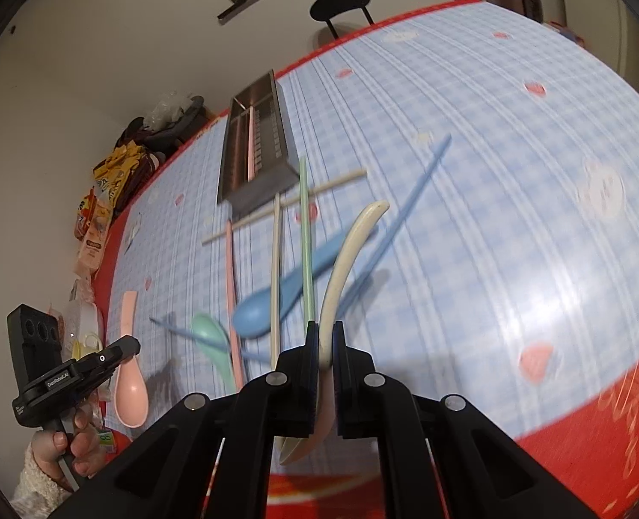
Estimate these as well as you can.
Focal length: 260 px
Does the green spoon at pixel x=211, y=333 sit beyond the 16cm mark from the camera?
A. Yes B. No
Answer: A. Yes
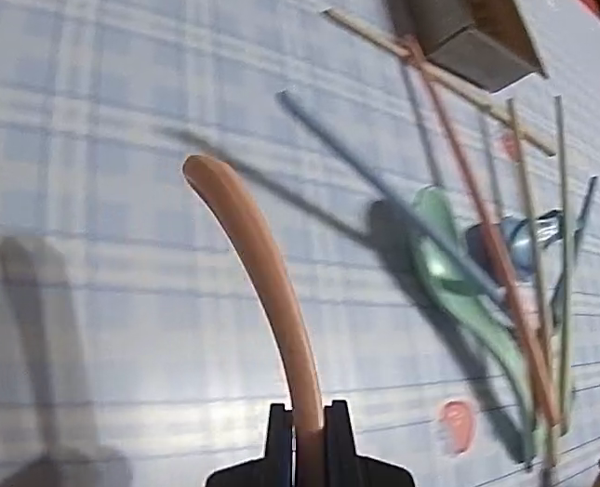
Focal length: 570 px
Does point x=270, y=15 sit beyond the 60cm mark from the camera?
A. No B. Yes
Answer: A. No
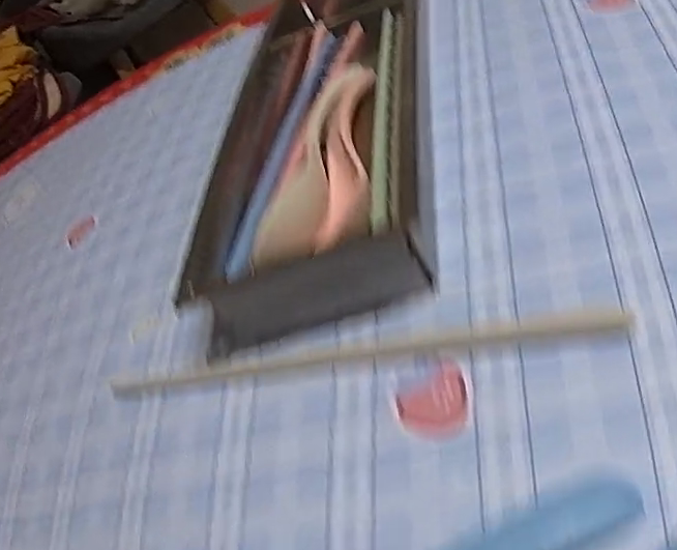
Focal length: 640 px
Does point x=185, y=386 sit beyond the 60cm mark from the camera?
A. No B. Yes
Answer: A. No
